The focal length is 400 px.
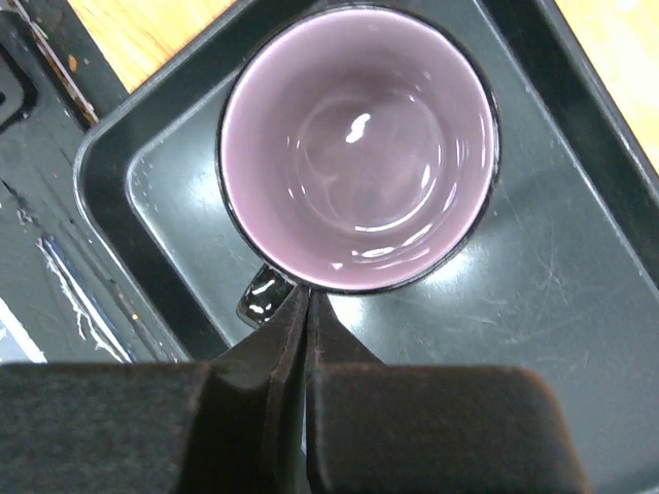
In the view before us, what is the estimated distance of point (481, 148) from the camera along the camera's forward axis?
0.395 ft

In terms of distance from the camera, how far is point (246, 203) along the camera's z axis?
5.30 inches

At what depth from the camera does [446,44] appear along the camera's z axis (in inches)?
4.46

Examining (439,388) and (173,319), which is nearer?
(439,388)

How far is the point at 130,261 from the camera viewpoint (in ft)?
0.706

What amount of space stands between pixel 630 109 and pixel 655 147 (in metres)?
0.021

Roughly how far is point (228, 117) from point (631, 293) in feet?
0.676

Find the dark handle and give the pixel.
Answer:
(257,298)

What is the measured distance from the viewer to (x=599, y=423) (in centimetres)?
21.2

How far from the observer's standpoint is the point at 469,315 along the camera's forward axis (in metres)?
0.212

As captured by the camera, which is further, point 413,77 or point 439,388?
point 413,77

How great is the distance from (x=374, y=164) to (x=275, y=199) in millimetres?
47

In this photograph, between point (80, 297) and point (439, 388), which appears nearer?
point (439, 388)

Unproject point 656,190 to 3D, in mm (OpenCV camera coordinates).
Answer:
(138, -22, 165)

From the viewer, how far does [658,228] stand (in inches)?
6.88

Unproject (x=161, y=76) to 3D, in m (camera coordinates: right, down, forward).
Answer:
(-0.080, -0.081, 0.192)

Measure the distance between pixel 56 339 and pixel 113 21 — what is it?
0.195 m

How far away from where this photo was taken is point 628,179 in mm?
173
